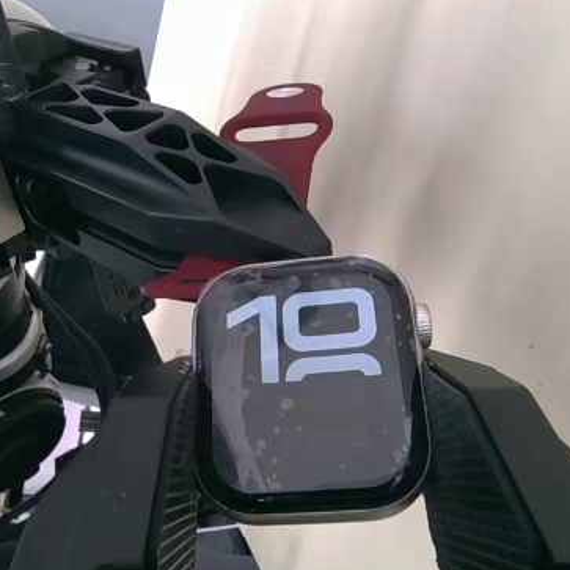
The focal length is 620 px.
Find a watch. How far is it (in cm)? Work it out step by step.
Location: (308, 388)
Edges: (302, 260), (316, 522)
Size in the image = sqrt((316 - 302)**2 + (522 - 260)**2) = 262 px
Physical size ~ 4.0 cm
Depth = focal length * physical size / size in the image = 620 * 4.0 / 262 = 9.5 cm
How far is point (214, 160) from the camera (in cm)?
11.5
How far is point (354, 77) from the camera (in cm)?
23.7
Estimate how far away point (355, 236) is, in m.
0.22
